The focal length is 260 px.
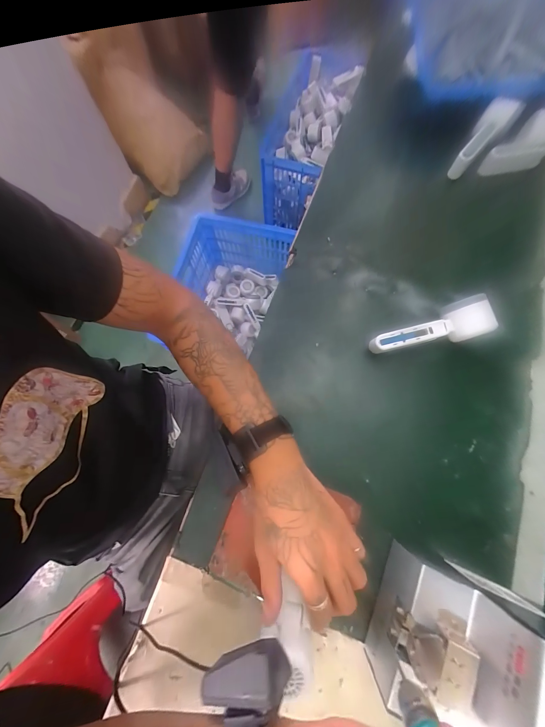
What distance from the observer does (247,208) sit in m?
1.15

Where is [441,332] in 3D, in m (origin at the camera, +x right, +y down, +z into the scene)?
(0.233, -0.042, 0.366)

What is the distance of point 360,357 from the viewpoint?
0.40 m

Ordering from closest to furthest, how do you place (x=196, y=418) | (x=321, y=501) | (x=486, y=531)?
1. (x=321, y=501)
2. (x=486, y=531)
3. (x=196, y=418)

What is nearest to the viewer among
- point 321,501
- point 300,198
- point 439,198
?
point 321,501

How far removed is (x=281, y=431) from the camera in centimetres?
29.8

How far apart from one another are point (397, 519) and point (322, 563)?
15.5cm

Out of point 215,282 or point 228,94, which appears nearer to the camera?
point 228,94

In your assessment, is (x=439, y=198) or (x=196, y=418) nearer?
(x=196, y=418)

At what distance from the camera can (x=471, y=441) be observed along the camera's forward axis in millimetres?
367

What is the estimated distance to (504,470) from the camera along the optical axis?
346 millimetres

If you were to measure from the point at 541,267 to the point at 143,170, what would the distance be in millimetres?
1412

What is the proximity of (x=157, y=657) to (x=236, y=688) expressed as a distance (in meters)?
0.19

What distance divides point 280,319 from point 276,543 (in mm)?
305

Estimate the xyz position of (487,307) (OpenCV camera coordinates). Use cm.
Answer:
(28.6, -7.4, 35.2)

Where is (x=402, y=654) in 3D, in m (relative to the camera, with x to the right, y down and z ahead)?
(0.122, 0.272, 0.248)

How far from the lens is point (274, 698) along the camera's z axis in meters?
0.19

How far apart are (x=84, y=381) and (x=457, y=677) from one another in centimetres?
42.3

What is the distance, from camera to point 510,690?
200 mm

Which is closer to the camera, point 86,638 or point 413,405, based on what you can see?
point 413,405

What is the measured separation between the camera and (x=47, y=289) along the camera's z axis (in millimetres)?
239

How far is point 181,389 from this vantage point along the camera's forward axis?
554mm

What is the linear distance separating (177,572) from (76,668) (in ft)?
1.94
